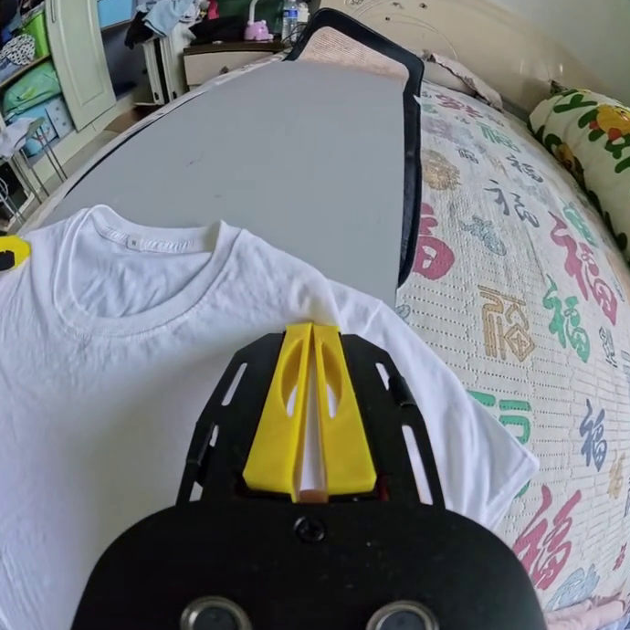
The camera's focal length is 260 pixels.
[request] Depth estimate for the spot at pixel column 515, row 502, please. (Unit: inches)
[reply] It's 6.2 in away.
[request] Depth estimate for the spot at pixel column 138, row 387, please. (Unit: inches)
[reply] It's 6.8 in away.
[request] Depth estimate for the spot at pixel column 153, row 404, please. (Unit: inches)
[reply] It's 6.6 in away.
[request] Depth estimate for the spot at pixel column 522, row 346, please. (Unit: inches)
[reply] It's 9.2 in away.
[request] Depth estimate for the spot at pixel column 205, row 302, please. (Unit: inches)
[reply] It's 8.2 in away.
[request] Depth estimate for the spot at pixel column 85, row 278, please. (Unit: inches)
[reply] It's 8.4 in away.
